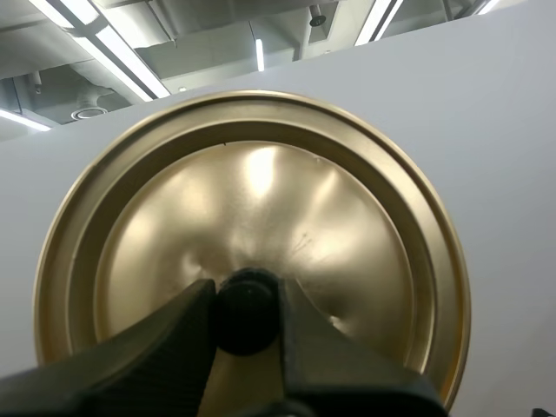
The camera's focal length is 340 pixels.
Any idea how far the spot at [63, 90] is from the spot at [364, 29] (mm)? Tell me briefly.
The spot at [364, 29] lies at a distance from the spot at [63, 90] of about 2972 millimetres.
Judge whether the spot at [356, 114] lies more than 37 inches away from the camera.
no
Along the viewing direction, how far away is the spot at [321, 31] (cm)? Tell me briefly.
In this image, the depth of the spot at [321, 31] is roughly 334.7 centimetres.
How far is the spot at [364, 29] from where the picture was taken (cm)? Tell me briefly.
Along the camera's viewing axis, the spot at [364, 29] is 317.8 centimetres out.
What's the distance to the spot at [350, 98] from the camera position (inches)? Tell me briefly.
The spot at [350, 98] appears at a camera distance of 18.4 inches.
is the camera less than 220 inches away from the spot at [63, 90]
yes
